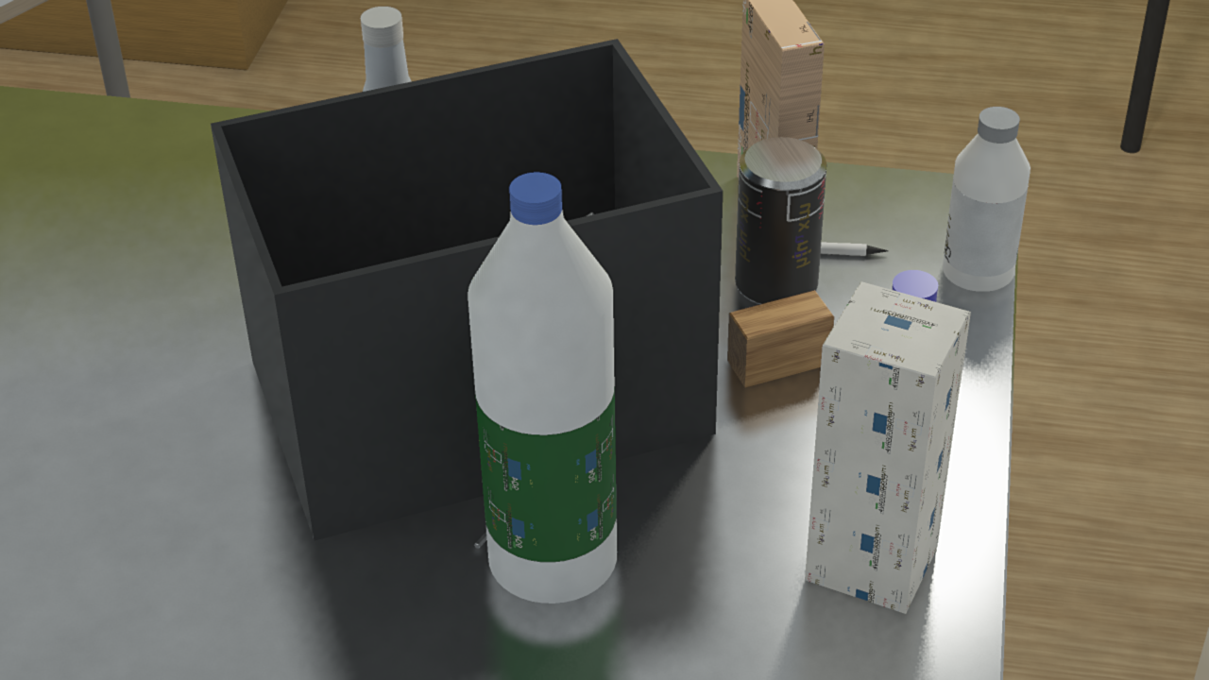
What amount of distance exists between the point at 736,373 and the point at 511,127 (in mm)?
250

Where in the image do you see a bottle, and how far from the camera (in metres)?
(987, 205), 1.492 metres

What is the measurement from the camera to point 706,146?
2772mm

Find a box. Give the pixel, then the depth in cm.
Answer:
(883,444), 120.8 cm

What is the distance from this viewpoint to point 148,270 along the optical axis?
1.583m

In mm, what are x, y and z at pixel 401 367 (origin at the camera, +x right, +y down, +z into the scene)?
(-133, 18, 1282)

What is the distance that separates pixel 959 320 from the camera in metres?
1.195

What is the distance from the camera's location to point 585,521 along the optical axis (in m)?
1.265

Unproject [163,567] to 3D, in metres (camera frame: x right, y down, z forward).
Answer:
(-0.301, 0.155, 1.336)

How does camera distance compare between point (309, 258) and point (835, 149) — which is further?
point (835, 149)

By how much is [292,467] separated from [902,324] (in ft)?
1.492

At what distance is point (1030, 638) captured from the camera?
6.820 feet

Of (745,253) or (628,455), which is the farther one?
(745,253)

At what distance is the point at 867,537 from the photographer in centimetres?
126.5

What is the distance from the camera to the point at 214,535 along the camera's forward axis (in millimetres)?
1358

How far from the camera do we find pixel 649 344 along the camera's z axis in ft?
4.420

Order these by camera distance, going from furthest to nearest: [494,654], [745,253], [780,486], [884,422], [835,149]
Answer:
[835,149] > [745,253] > [780,486] > [494,654] > [884,422]

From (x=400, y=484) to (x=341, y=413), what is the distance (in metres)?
0.084

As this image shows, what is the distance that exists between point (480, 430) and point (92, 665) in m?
0.299
